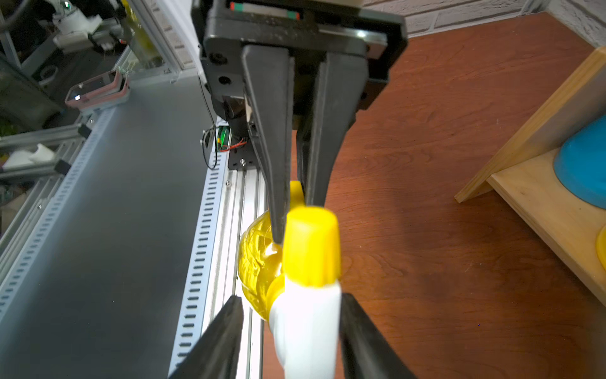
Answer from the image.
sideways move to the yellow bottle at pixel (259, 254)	left by 1.7cm
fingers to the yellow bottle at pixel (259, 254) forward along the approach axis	1.8cm
